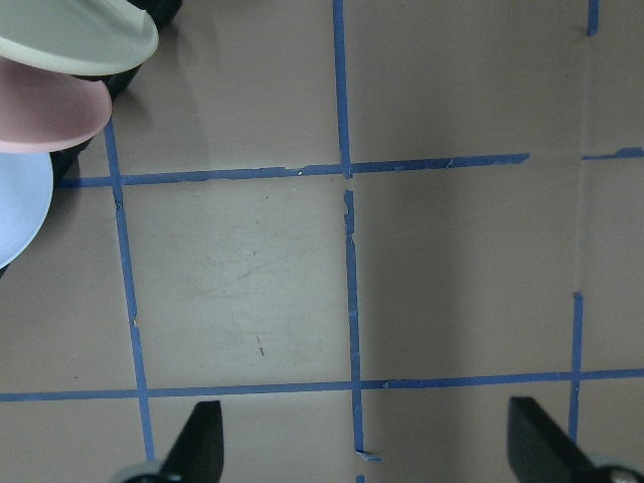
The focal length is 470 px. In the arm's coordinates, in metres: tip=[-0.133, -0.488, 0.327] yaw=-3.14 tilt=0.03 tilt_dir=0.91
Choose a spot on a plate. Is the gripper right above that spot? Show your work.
Plate: pixel (25, 173)
Where the gripper would land: (343, 255)
Offset right in the image ≈ -0.315 m
Offset up in the image ≈ 0.092 m
Image right, in the arm's axes = (cos(yaw), sin(yaw)) = (cos(-3.14), sin(-3.14)) = (-1.000, -0.002)
Image up, in the arm's axes = (-sin(yaw), cos(yaw)) = (0.002, -1.000)
Move = offset right * image right + offset up * image up = -0.315 * (-1.000, -0.002) + 0.092 * (0.002, -1.000) = (0.315, -0.091) m
Target = tip + move = (-0.133, -0.488) + (0.315, -0.091) = (0.182, -0.579) m
Length of the move = sqrt(0.315^2 + (-0.091)^2) = 0.328 m
Lined up (within 0.02 m)? 0.328 >= 0.02, so no
